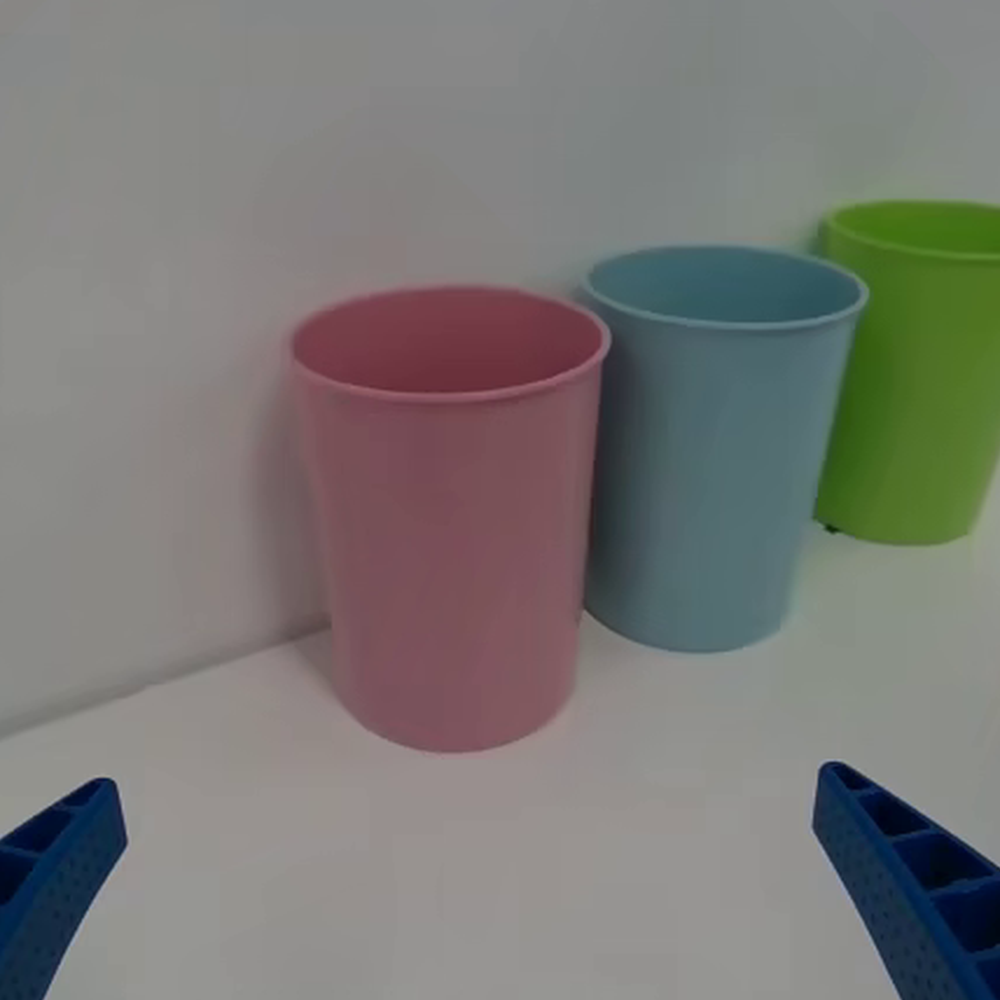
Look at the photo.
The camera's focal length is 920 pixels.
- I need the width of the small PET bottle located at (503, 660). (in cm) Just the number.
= Not in frame.
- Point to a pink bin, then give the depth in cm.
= (452, 526), 44.6 centimetres
